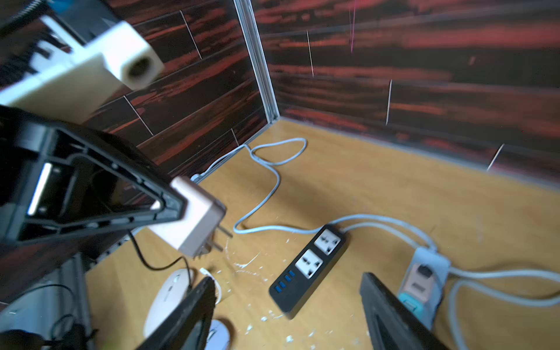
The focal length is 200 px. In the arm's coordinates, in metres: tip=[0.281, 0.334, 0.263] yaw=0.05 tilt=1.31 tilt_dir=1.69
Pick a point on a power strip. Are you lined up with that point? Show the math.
Power strip: pixel (292, 288)
Spot straight below the gripper: below the image
Offset right in the image: about -0.052 m
Offset up in the image: about 0.082 m
Image right, in the arm's axes = (cos(yaw), sin(yaw)) = (cos(0.05), sin(0.05)) = (0.999, 0.050)
Image up, in the arm's axes = (-sin(yaw), cos(yaw)) = (-0.050, 0.999)
Move = offset right * image right + offset up * image up = -0.052 * (0.999, 0.050) + 0.082 * (-0.050, 0.999) = (-0.056, 0.079) m
Goal = tip + move = (0.281, 0.334) + (-0.056, 0.079) = (0.225, 0.413) m
Length of the move = sqrt((-0.056)^2 + 0.079^2) = 0.097 m
Lined up (within 0.02 m)? 0.097 >= 0.02, so no
